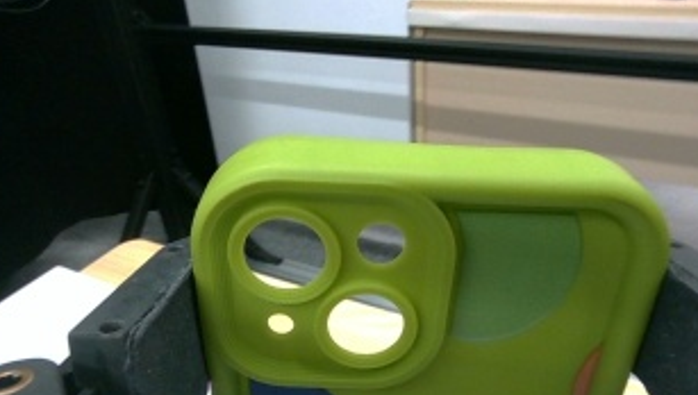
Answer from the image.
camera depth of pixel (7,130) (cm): 130.7
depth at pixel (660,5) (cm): 105.1
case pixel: (428,339)
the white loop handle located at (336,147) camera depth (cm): not in view
